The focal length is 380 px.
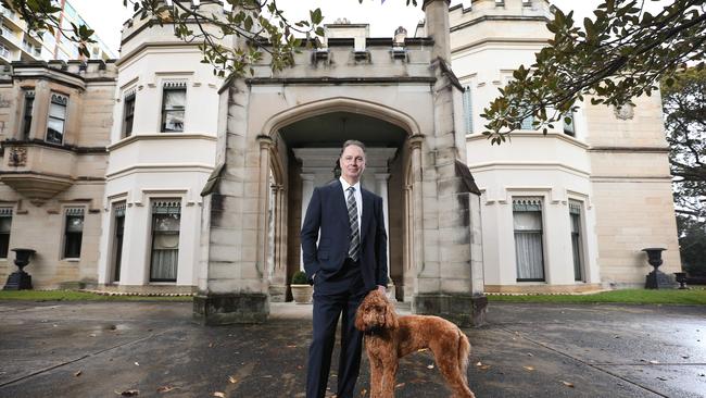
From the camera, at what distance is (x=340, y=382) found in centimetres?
273

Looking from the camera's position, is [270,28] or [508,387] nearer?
[508,387]

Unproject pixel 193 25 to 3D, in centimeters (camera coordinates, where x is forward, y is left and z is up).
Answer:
(1456, 606, 660)

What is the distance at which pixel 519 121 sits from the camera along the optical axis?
4281mm

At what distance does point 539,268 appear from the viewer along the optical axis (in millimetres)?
13195

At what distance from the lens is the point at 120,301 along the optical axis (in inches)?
437

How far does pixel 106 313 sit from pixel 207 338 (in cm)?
446

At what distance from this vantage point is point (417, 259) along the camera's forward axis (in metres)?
6.88

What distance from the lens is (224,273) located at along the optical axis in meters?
6.67

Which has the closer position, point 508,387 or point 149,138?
point 508,387

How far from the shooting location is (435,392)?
3.33 metres

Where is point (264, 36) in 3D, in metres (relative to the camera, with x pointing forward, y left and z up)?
(8.05, 1.86, 3.42)

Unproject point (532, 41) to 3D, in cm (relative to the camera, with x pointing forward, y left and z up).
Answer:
(1395, -656, 572)

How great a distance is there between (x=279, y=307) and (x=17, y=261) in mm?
13096

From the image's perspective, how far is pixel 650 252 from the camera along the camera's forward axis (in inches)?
576

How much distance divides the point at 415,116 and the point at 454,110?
73 cm

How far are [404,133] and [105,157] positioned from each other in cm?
1364

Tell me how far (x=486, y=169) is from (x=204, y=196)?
9953mm

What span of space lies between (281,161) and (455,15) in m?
9.91

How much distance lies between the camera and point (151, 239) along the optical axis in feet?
44.1

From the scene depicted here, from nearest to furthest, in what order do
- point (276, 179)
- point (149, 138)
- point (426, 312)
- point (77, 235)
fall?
point (426, 312) → point (276, 179) → point (149, 138) → point (77, 235)

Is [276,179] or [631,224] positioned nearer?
[276,179]

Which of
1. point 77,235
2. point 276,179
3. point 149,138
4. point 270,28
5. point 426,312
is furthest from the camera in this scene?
point 77,235
